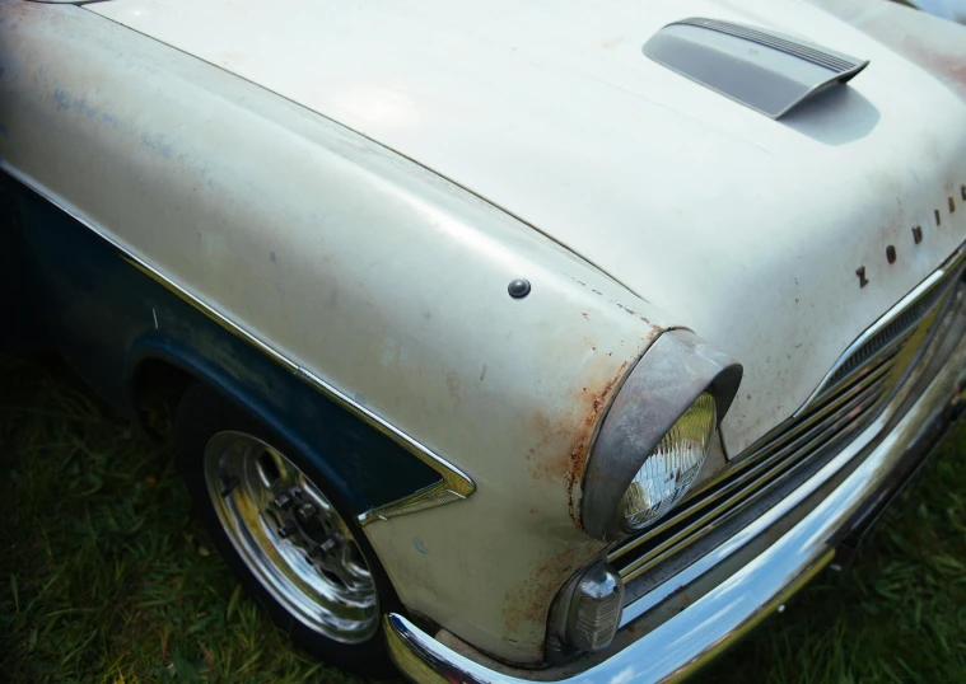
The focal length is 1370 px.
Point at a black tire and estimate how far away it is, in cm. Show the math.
Pixel: (190, 457)
Edge pixels: (182, 398), (376, 675)
Size in the image = √((376 − 182)² + (675 − 398)²) = 338 px
Real size ≈ 48.4 cm
Distance from the camera = focal length × real size / size in the image = 1370 × 48.4 / 338 = 196.2 cm
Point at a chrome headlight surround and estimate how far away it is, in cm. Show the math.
Pixel: (649, 421)
Edge pixels: (583, 525), (705, 342)
Size in the image = √((705 − 583)² + (525 − 342)²) = 220 px
Real size ≈ 23.7 cm
Distance from the camera = focal length × real size / size in the image = 1370 × 23.7 / 220 = 147.6 cm
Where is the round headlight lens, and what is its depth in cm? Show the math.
Pixel: (671, 465)
Edge pixels: (629, 528), (713, 397)
Size in the image = √((713 − 629)² + (528 − 397)²) = 156 px
Real size ≈ 17.4 cm
Distance from the camera = focal length × real size / size in the image = 1370 × 17.4 / 156 = 152.8 cm
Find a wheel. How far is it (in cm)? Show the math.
Pixel: (284, 534)
Edge pixels: (185, 394), (386, 674)
Size in the image = √((386 − 185)² + (674 − 394)²) = 345 px
Real size ≈ 50.8 cm
Distance from the camera = focal length × real size / size in the image = 1370 × 50.8 / 345 = 201.7 cm
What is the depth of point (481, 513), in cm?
156.0
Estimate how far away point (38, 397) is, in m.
2.48
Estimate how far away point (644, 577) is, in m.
1.75
